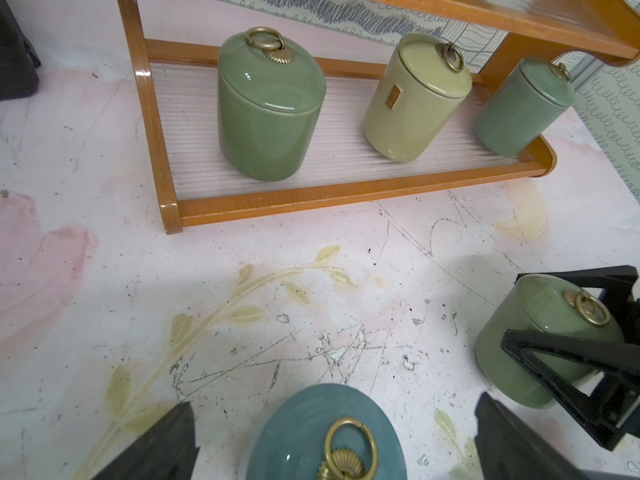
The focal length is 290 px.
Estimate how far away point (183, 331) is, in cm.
20.1
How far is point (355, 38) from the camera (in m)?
0.439
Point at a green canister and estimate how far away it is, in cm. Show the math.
Location: (536, 94)
Endpoints: (503, 82), (545, 129)
Apparent size = √((545 − 503)² + (129 − 82)²) = 63 px
Actual size ≈ 7.5 cm
Depth = focal length × actual size / apparent size = 290 × 7.5 / 63 = 34.5 cm
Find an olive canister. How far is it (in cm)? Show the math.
Location: (272, 82)
Endpoints: (218, 104), (321, 103)
Apparent size = √((321 − 218)² + (104 − 103)²) = 103 px
Actual size ≈ 7.2 cm
Depth = focal length × actual size / apparent size = 290 × 7.2 / 103 = 20.3 cm
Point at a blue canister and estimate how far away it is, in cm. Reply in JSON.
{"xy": [327, 426], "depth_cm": 12.7}
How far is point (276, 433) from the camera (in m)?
0.125
